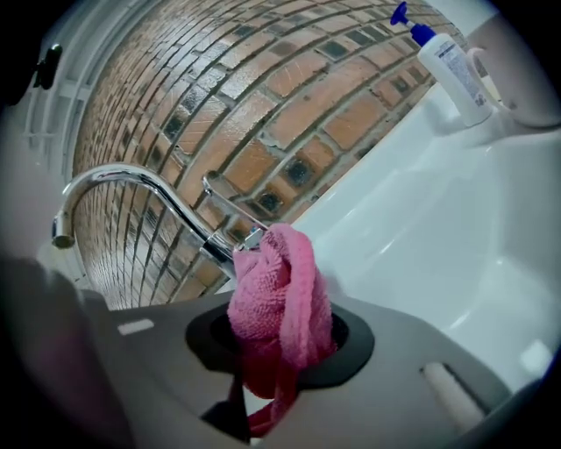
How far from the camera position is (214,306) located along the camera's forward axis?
0.065 meters

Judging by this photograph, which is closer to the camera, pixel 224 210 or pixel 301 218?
pixel 301 218

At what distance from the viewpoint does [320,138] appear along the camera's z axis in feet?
0.542

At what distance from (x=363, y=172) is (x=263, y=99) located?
0.179m

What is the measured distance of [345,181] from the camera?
0.164 meters

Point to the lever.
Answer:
[230, 204]

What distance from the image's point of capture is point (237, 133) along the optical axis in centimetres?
17.5

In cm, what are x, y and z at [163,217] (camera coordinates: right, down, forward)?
(-25.5, -1.0, 23.0)

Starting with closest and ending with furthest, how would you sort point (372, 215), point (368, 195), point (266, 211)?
point (372, 215)
point (368, 195)
point (266, 211)

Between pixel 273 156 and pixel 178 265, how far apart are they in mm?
315

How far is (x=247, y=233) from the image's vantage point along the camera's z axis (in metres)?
0.214

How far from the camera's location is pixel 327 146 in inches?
6.60

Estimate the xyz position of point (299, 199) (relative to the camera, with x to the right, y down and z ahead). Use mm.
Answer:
(25, -34, 192)

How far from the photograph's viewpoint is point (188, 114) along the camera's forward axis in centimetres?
16.9

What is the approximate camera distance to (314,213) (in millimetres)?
176

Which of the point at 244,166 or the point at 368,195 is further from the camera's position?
the point at 244,166

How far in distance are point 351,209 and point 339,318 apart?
0.419ft

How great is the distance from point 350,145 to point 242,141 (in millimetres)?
158

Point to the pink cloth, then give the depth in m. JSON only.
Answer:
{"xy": [275, 298], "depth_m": 0.065}
